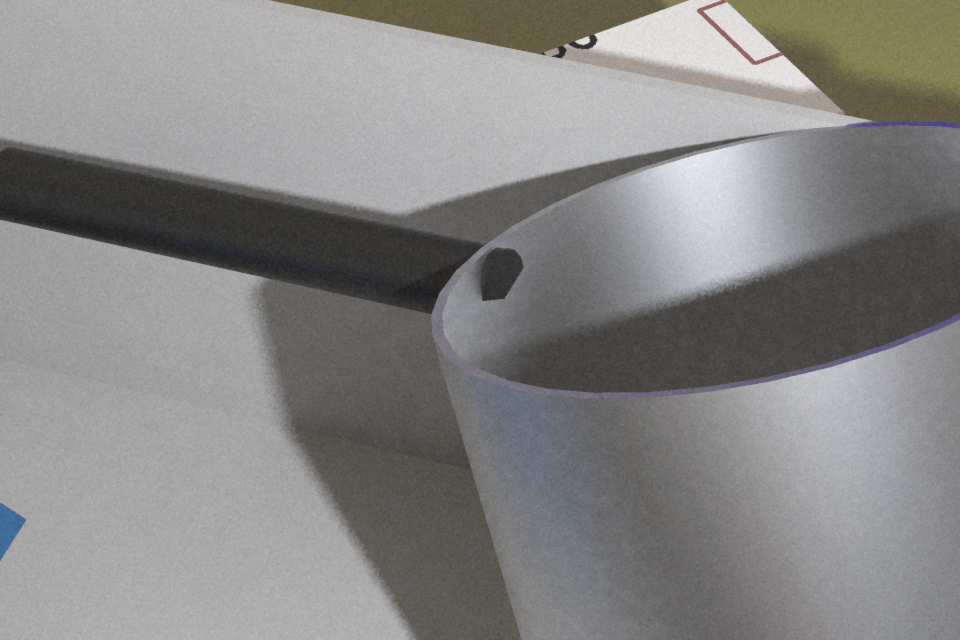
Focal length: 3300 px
Say the depth of point (517, 190). Answer in centimetres. About 96.4 cm.
Which has more distance from the camera: point (295, 516) or point (488, 427)? Point (295, 516).
Given point (13, 53) and point (482, 7), return the one closer to the camera. Point (13, 53).
